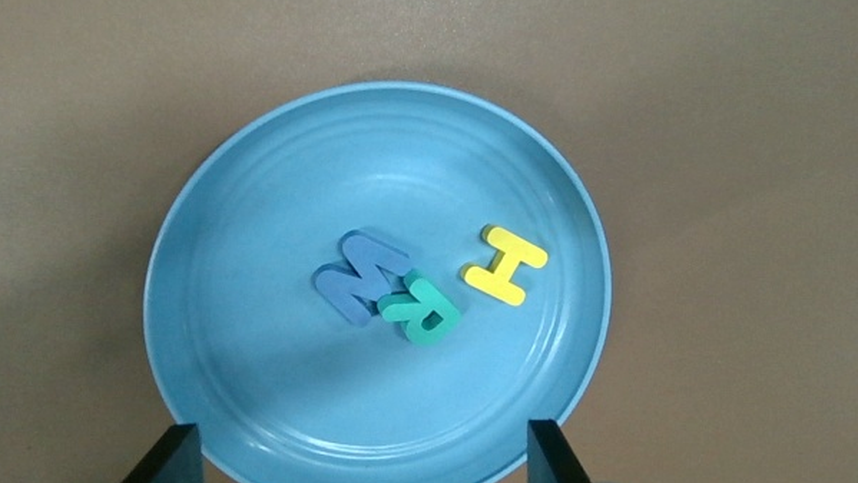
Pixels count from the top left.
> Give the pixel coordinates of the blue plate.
301,397
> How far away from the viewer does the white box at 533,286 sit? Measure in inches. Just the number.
not found
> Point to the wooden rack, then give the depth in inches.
can't see any wooden rack
